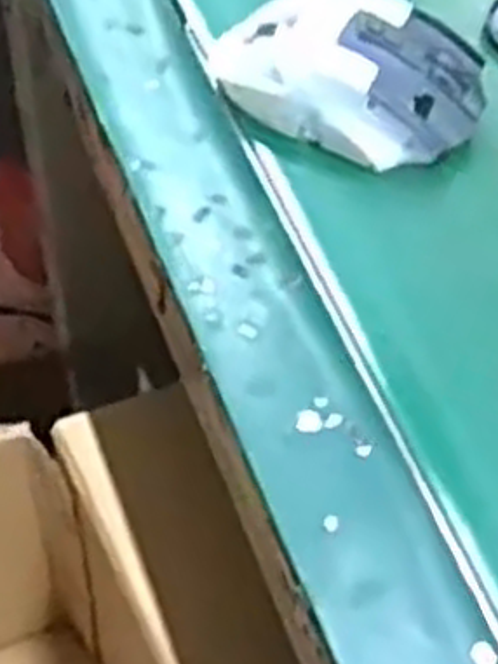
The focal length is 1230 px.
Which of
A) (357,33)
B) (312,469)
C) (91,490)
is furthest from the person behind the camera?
(91,490)

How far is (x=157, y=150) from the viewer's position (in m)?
0.508

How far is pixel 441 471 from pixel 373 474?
0.085ft

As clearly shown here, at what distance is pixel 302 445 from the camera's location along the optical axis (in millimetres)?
421

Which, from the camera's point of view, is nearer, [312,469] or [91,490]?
[312,469]

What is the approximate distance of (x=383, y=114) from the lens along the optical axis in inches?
19.88

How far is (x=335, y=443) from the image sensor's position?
0.423 m

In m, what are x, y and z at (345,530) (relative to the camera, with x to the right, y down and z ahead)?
(0.032, 0.066, 0.403)

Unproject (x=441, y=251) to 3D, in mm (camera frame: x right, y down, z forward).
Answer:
(78, -32, 499)

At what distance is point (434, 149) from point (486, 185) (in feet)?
0.088

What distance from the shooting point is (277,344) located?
450 mm

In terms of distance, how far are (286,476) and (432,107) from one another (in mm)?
179

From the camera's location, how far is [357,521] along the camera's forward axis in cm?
40.5

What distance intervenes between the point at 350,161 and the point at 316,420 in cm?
13.7

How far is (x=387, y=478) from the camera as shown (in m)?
0.417

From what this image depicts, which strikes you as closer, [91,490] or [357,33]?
[357,33]

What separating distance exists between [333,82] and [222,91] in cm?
5.6

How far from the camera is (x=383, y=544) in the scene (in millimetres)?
402

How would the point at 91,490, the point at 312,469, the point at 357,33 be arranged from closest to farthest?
the point at 312,469 → the point at 357,33 → the point at 91,490

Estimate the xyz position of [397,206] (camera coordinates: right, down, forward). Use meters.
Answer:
(0.061, -0.051, 0.511)

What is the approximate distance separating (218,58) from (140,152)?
67mm

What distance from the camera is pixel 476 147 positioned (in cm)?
52.0
